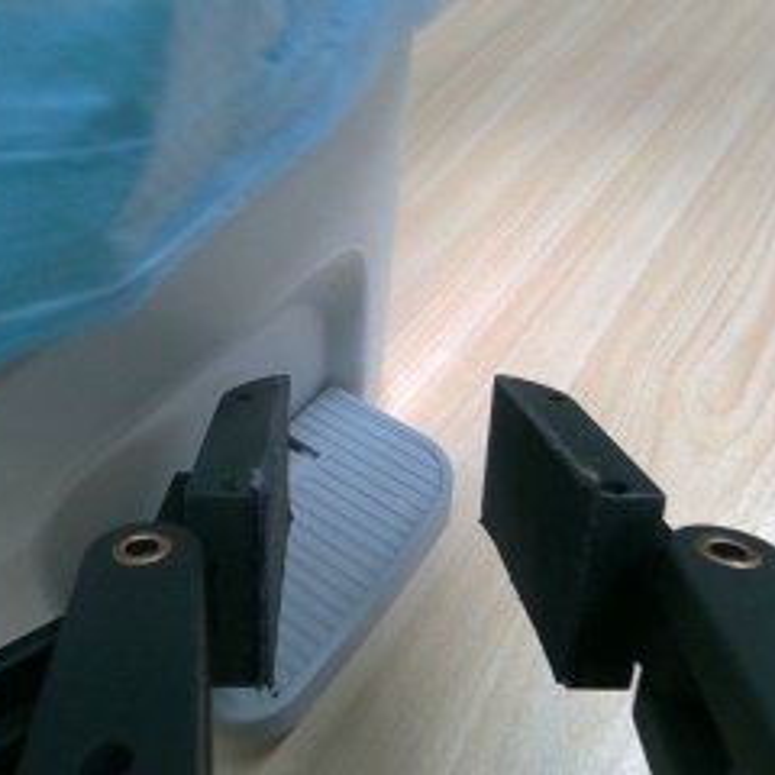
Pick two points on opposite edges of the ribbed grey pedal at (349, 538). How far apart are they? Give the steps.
Physical size ~ 6.2 cm
Endpoints: (296, 725), (385, 415)
Apparent size = sqrt((385 - 296)**2 + (725 - 415)**2) = 323 px
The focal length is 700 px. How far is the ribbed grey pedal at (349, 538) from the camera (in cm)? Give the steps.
Depth = focal length * physical size / apparent size = 700 * 6.2 / 323 = 13.4 cm
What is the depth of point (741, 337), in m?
0.20
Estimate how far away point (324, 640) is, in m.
0.12
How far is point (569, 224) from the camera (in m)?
0.24
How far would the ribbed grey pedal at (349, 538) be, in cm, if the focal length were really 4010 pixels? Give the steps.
Depth = focal length * physical size / apparent size = 4010 * 6.2 / 323 = 77.0 cm
